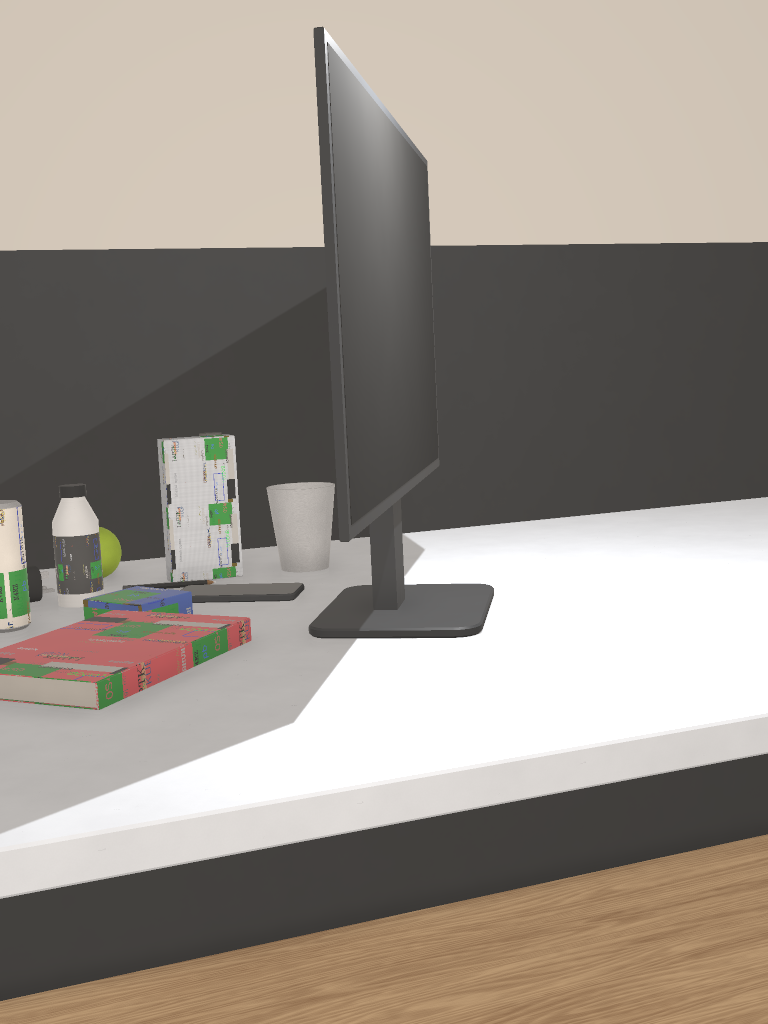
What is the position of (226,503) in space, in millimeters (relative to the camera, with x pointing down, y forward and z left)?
(-11, 1473, 197)

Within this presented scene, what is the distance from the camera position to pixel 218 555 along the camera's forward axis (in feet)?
4.84

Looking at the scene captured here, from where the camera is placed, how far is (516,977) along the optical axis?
5.930 ft

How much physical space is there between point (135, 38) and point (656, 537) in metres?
3.03

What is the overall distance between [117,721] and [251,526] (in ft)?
3.22

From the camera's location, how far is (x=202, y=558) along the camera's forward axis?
1.47 metres

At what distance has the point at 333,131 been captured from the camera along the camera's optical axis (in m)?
0.89

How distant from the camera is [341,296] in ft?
2.95

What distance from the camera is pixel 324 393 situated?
188.7cm

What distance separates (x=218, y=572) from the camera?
1.48 meters

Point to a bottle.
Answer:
(76, 548)

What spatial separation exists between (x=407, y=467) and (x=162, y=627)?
303mm

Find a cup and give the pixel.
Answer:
(302, 524)

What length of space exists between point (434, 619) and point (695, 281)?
119.9cm

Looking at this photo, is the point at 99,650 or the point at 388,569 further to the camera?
the point at 388,569

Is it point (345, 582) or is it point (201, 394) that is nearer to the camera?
point (345, 582)

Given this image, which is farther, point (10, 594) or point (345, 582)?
point (345, 582)

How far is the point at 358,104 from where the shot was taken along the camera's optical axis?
3.256 ft

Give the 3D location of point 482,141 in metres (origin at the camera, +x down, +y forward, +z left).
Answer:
(-1.269, 4.039, -0.337)
